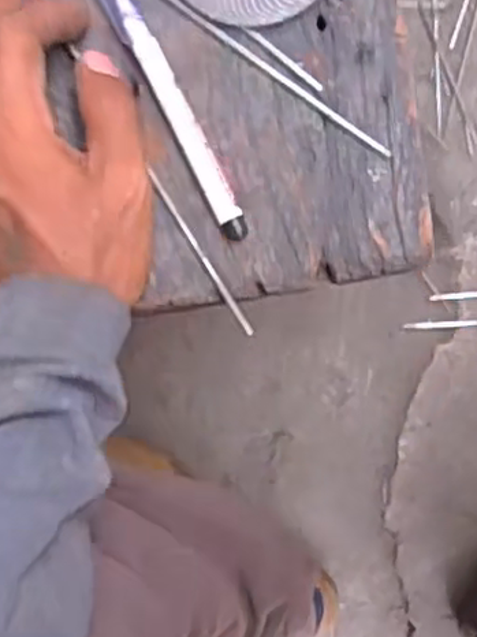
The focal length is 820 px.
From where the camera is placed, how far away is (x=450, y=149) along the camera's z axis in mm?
763

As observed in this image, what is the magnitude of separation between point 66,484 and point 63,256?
0.307 ft

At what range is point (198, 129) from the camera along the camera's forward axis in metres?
0.383

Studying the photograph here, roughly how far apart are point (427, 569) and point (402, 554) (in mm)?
27

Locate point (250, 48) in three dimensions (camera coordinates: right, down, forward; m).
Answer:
(0.007, -0.116, 0.388)

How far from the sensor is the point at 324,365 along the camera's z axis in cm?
76.9

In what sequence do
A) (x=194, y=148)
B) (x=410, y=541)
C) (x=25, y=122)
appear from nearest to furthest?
(x=25, y=122)
(x=194, y=148)
(x=410, y=541)

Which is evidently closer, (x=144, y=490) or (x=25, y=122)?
(x=25, y=122)

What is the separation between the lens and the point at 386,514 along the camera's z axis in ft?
2.443

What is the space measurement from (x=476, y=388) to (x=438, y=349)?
0.051 meters

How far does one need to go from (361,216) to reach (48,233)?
0.135m

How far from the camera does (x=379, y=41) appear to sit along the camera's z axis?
0.381 metres

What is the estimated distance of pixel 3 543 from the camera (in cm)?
28.1

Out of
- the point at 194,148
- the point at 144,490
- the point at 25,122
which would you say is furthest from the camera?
the point at 144,490

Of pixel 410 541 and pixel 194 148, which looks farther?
pixel 410 541

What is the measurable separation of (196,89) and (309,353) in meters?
0.414

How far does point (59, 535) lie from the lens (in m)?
0.306

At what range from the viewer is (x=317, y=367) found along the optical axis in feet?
2.526

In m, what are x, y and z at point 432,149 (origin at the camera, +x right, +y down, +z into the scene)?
(0.177, -0.149, 0.762)

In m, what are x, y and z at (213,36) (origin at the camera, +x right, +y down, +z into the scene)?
(-0.009, -0.120, 0.388)

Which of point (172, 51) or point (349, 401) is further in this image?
point (349, 401)

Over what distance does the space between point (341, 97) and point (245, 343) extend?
0.412 m

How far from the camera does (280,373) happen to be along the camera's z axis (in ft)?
2.531
